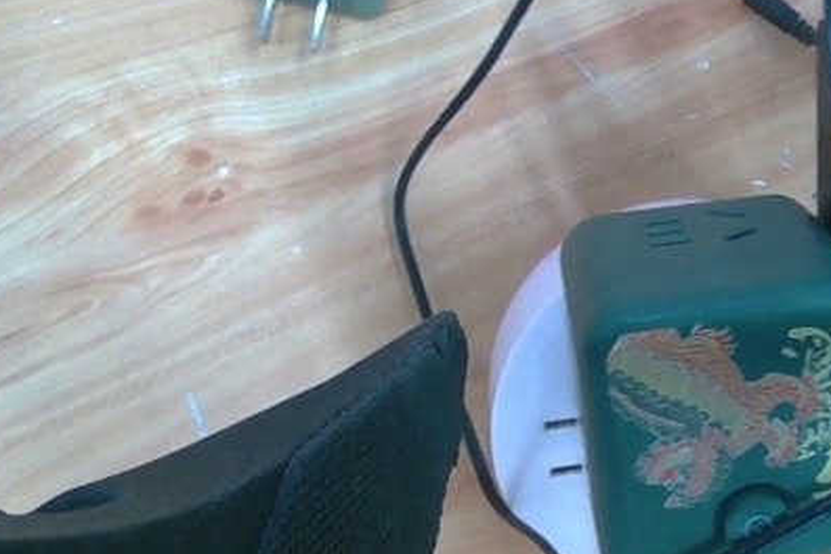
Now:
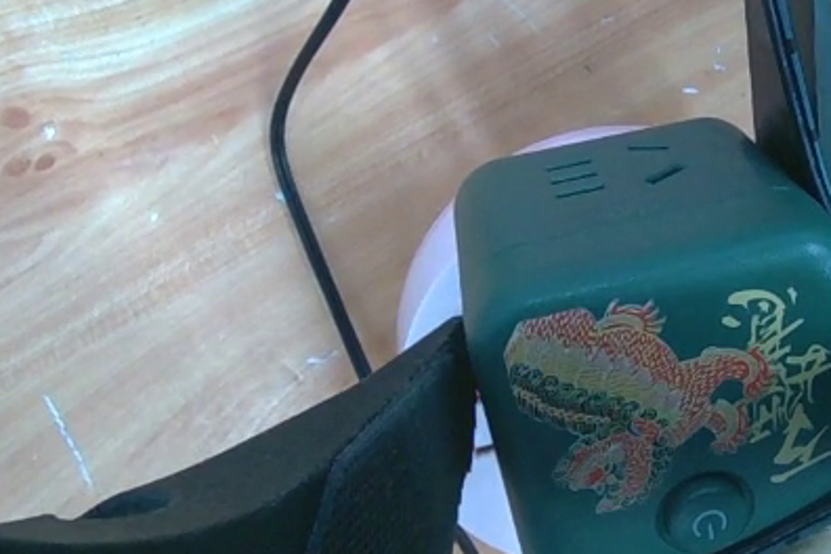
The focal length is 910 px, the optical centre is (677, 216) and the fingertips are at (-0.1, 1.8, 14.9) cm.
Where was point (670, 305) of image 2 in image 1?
[742, 333]
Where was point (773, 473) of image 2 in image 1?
[814, 489]
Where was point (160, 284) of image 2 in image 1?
[294, 307]
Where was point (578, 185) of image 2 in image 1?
[668, 238]
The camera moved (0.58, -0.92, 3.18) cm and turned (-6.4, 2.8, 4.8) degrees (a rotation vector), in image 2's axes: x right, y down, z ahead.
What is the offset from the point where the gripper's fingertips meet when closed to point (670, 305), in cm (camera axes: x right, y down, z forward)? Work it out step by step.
Same point in image 1: (742, 333)
Lens distortion: small
Without the rotation = (742, 333) rotated by (6.4, -2.8, -4.8) degrees = (702, 227)
Shift in y = 227 − 305 = -78 px
Pixels from centre = 227 − 216 = 11 px
Depth = (focal length × move down − pixels from centre × move ahead) ÷ shift = (910 × (-0.92) − 11 × 3.18) ÷ (-78) = (-837.2 − 34.98) ÷ (-78) = -872.18 ÷ (-78) = 11.2 cm
Right of the camera = (x − centre x) × depth ÷ focal length = (670 − 677) × 11.2 ÷ 910 = -0.1 cm
Down from the camera = (y − centre y) × depth ÷ focal length = (305 − 216) × 11.2 ÷ 910 = 1.1 cm
From the fingertips = (right, down, depth) − fingertips = (-0.1, 1.1, 11.2) − (-0.1, 1.8, 14.9) = (0.0, -0.7, -3.7) cm
If I closed now, would that point be between the fingertips? no
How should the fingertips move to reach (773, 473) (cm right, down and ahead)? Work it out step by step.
Same point in image 1: (814, 489)
Lens distortion: small
Without the rotation = (814, 489) rotated by (6.4, -2.8, -4.8) degrees = (783, 370)
Shift in y = 370 − 473 = -103 px
Pixels from centre = 370 − 216 = 154 px
Depth = (focal length × move down − pixels from centre × move ahead) ÷ shift = (910 × (-0.92) − 154 × 3.18) ÷ (-103) = (-837.2 − 489.72) ÷ (-103) = -1326.92 ÷ (-103) = 12.9 cm
Right of the camera = (x − centre x) × depth ÷ focal length = (773 − 677) × 12.9 ÷ 910 = 1.4 cm
Down from the camera = (y − centre y) × depth ÷ focal length = (473 − 216) × 12.9 ÷ 910 = 3.6 cm
From the fingertips = (right, down, depth) − fingertips = (1.4, 3.6, 12.9) − (-0.1, 1.8, 14.9) = (1.5, 1.8, -2.0) cm
If I closed now, would that point be between the fingertips? maybe
